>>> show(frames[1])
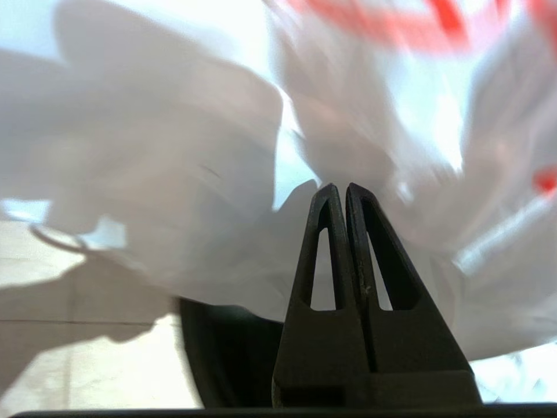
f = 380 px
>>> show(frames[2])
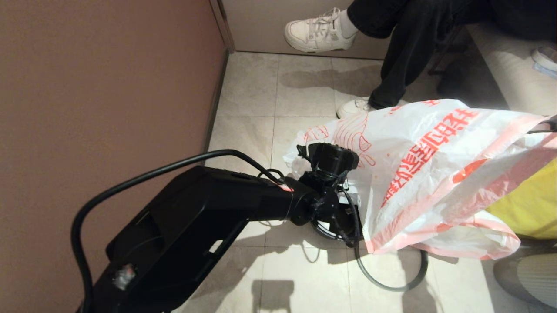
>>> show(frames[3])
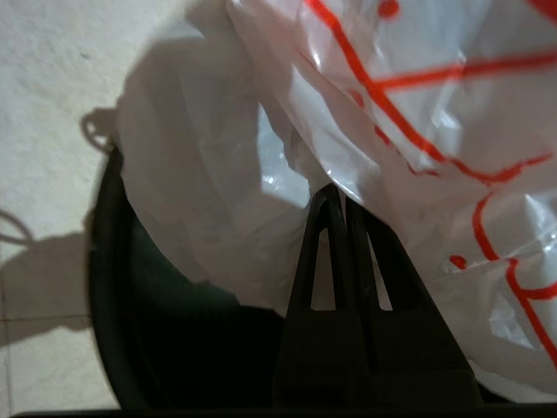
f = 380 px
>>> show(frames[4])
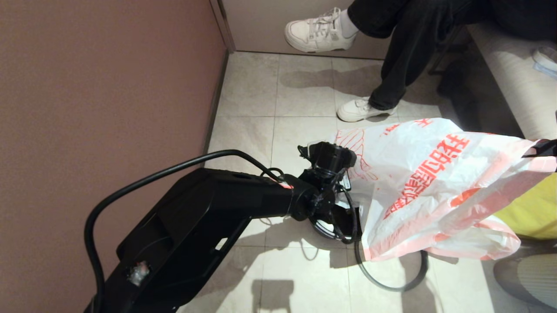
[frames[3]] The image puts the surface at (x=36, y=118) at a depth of 37.4 centimetres.
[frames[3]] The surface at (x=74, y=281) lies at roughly 40.5 centimetres from the camera.
